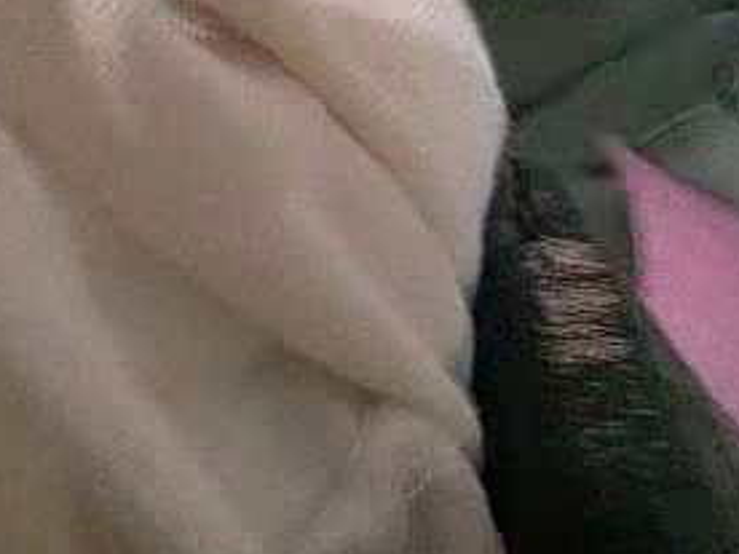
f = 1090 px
Let me know the depth of the surface at 287,95.
Close to 6.8 centimeters.

How far is the surface at 285,68 from me, looking through this camera?
Estimated at 6.9 centimeters.

How far apart, point to point, are the surface at 453,408 and the surface at 287,95?
Just about 2.2 centimeters.

Estimate how far from the lens the surface at 170,169 is.
6.2 centimeters, roughly.

Could you tell me how far apart the surface at 285,68 and the surface at 170,169 really are?
Somewhere around 1.1 centimeters.

